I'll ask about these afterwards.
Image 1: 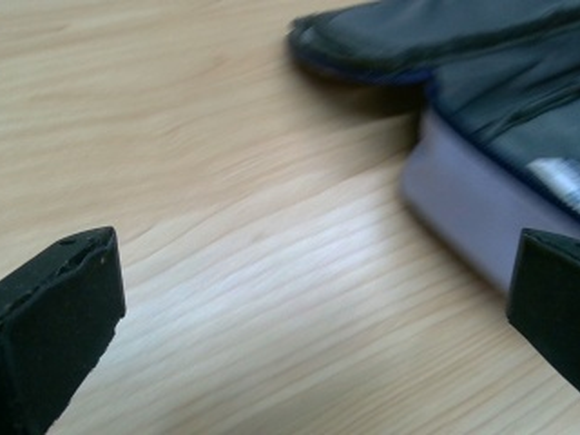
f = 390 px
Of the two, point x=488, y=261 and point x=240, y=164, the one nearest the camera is point x=488, y=261.
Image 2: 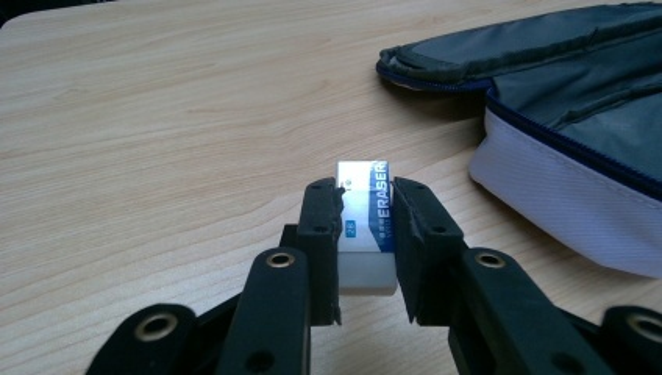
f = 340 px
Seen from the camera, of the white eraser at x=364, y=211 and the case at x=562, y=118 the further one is the case.
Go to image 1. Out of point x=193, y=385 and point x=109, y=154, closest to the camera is point x=193, y=385.
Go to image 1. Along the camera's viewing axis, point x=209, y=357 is 12.9 centimeters out.
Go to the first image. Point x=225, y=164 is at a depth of 17.5 centimeters.
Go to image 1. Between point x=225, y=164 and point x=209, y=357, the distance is 8.4 centimeters.
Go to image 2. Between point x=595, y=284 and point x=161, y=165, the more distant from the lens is point x=161, y=165.
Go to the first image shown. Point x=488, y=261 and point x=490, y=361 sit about 3.5 centimeters from each other.
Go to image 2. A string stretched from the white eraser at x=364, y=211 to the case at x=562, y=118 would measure 16.2 centimeters.
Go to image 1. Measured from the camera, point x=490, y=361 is 13.9 centimeters away.
